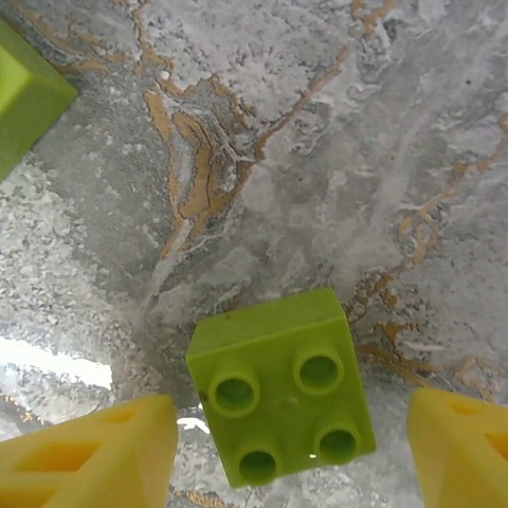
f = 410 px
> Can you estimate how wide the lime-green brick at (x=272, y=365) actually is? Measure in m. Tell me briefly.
Best guess: 0.031 m.
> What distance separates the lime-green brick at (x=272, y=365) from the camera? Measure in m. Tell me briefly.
Roughly 0.078 m.
